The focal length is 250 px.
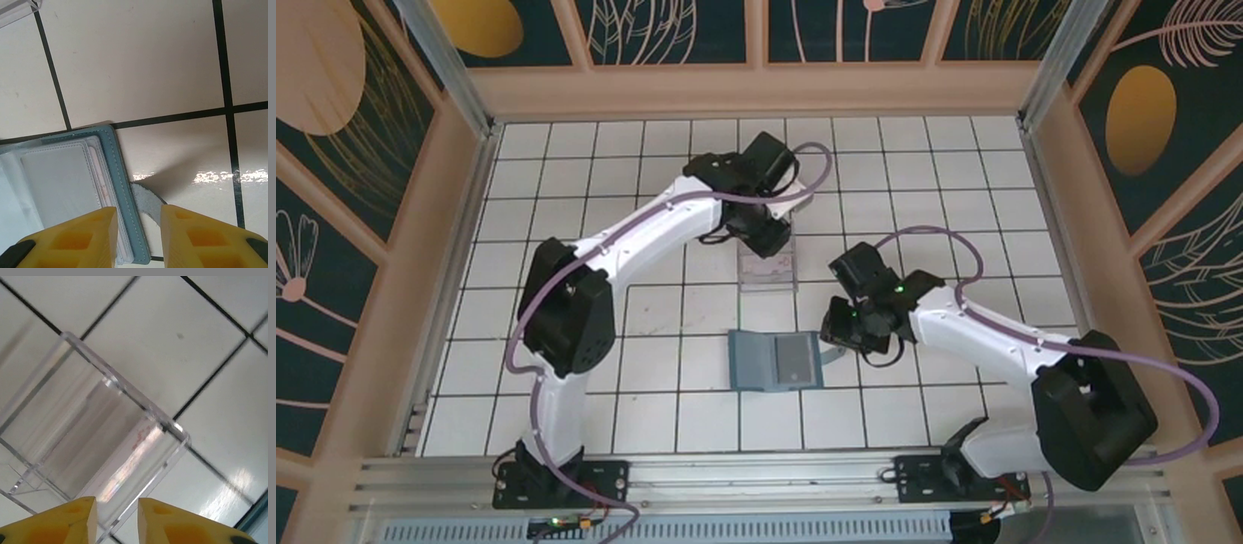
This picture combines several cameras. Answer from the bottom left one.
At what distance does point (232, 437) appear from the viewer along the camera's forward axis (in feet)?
0.700

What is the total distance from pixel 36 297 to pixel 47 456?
0.430ft

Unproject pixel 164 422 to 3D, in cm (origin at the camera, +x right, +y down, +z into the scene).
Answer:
(2.4, 1.0, 20.9)

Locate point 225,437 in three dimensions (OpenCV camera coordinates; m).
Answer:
(0.075, 0.023, 0.213)

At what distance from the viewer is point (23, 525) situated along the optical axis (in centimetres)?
6.6

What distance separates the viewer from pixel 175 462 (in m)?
0.211

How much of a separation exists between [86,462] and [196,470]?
0.301ft

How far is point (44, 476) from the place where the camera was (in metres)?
0.204

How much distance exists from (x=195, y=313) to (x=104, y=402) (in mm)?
103

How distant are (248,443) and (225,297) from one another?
0.395ft

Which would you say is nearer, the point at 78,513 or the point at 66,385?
the point at 78,513

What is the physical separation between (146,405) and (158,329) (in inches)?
2.46

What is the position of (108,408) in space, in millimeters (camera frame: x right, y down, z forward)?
(-21, -1, 206)

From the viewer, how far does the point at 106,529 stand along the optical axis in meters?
0.209

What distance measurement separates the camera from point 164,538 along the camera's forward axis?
62mm

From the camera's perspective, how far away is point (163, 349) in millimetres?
208

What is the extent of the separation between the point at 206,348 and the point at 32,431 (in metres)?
0.158

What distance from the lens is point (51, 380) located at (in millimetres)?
204

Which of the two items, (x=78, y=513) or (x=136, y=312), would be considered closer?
(x=78, y=513)

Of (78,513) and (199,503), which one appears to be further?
(199,503)

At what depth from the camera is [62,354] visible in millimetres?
204
